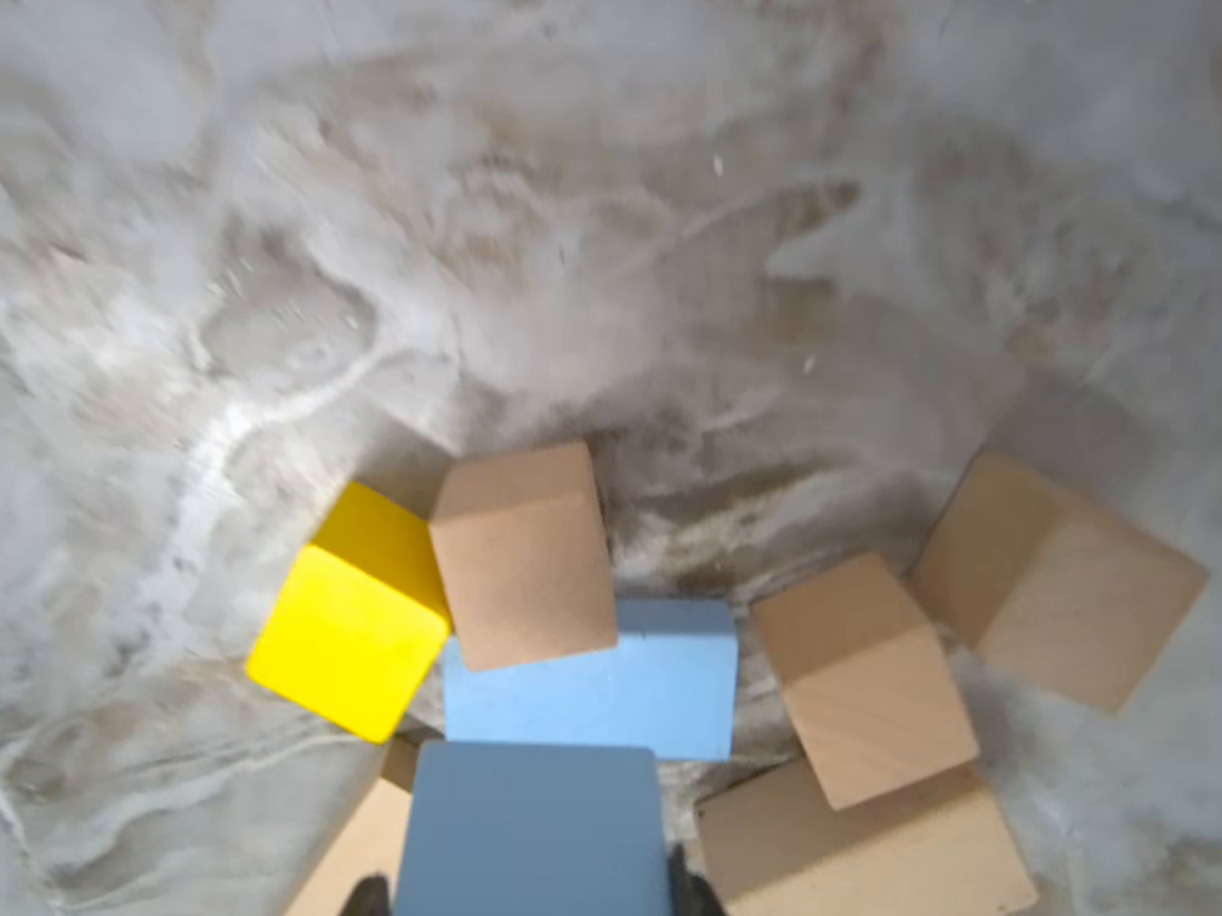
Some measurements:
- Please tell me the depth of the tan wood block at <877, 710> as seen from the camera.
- 0.150 meters
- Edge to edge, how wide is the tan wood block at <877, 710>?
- 0.029 meters
